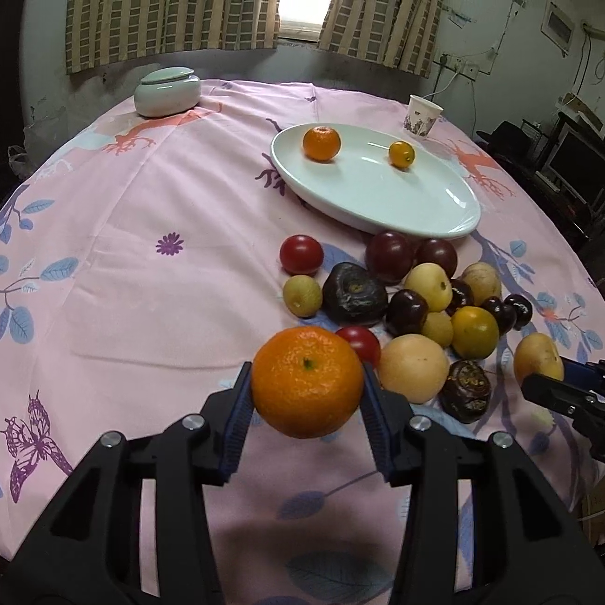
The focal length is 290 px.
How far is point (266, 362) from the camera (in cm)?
10.6
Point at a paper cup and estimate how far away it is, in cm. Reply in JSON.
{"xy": [423, 112], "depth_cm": 44.1}
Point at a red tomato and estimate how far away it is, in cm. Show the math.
Position in the image: (301, 255)
Endpoints: (279, 254), (323, 254)
Span in the image = 323 - 279 = 44 px
Actual span ~ 3.3 cm
Depth = focal length * actual span / span in the image = 290 * 3.3 / 44 = 21.8 cm
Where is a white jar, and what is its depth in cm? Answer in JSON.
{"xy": [170, 91], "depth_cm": 38.2}
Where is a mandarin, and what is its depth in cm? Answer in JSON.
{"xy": [306, 373], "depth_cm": 9.8}
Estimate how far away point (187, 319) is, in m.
0.180
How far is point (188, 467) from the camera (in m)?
0.059
